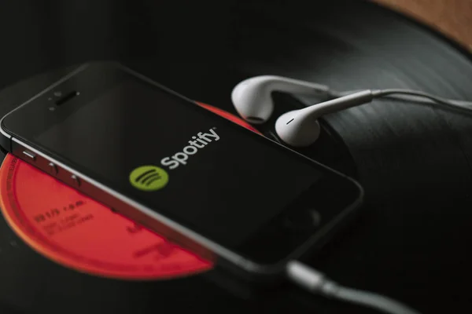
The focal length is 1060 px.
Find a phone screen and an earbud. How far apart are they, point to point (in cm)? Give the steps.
Phone screen: pixel (187, 157), depth ~ 34.6 cm
Earbud: pixel (308, 116), depth ~ 36.3 cm
Offset across the image ~ 4.3 cm
Depth offset = 36.3 - 34.6 = 1.7 cm
Total distance = sqrt(offset across the image**2 + depth offset**2) = sqrt(4.3**2 + 1.7**2) = 4.6 cm
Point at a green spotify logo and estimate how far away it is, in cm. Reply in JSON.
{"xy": [149, 178], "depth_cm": 33.7}
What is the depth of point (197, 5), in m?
0.430
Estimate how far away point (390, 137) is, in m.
0.372
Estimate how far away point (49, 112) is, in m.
0.357
